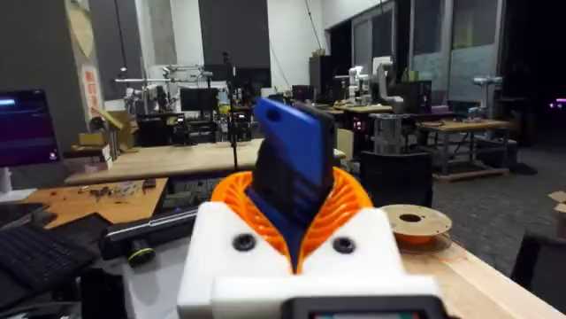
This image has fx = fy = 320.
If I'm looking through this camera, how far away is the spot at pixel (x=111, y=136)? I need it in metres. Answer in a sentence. The distance from the camera to the spot at pixel (x=111, y=136) is 2.548 metres.
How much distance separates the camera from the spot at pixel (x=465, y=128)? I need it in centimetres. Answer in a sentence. The spot at pixel (x=465, y=128) lies at roughly 369.4 centimetres from the camera.
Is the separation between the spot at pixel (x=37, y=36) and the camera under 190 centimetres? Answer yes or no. No.
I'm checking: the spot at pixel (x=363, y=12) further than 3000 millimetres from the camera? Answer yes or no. Yes.
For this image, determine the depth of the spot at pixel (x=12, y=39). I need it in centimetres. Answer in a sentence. The spot at pixel (x=12, y=39) sits 263.4 centimetres from the camera.
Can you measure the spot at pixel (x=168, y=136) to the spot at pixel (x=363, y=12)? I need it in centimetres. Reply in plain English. Straight-line distance, the spot at pixel (x=168, y=136) to the spot at pixel (x=363, y=12): 481.1 centimetres.
